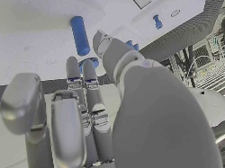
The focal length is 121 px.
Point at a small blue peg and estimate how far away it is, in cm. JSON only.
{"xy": [79, 36], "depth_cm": 13.0}
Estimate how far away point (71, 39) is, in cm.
17.6
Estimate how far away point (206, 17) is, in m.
0.306
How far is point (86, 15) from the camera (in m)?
0.145
